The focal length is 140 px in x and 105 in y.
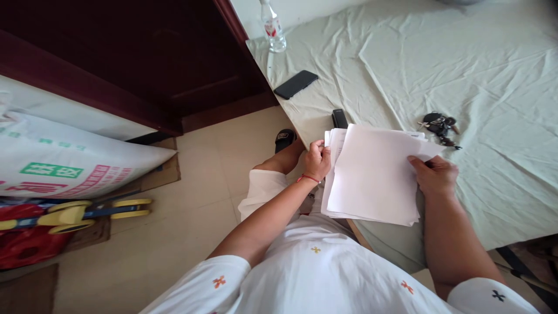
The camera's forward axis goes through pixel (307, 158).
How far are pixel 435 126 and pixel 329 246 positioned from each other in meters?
0.483

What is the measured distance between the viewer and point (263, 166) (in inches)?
21.37

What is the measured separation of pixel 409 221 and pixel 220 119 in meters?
1.565

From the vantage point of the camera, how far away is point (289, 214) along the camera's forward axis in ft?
1.009

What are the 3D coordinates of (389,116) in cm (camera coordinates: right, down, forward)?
(25.1, -17.1, 41.9)

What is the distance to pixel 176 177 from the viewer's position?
1081 mm

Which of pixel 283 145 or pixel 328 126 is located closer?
pixel 328 126

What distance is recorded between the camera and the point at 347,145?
0.343 meters

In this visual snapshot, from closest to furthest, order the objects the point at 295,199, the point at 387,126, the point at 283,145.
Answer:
the point at 295,199 < the point at 387,126 < the point at 283,145

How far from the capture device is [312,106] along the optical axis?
459 mm

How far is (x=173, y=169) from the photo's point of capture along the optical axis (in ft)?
3.633

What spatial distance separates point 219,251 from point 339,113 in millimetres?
478

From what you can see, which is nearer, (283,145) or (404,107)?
(404,107)

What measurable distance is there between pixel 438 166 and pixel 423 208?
139 millimetres

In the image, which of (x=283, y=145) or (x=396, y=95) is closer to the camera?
(x=396, y=95)

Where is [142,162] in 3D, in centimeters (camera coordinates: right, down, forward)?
(-122.4, 3.6, 100.7)

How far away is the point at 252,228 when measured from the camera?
0.883 feet

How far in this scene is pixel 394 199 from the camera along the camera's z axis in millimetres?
319

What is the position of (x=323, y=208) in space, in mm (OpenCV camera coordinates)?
(39, 160, 338)

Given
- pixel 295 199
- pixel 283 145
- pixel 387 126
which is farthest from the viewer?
pixel 283 145

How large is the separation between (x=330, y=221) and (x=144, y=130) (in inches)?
61.45

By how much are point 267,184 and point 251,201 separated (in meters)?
0.095

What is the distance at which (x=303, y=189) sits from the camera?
1.073 feet
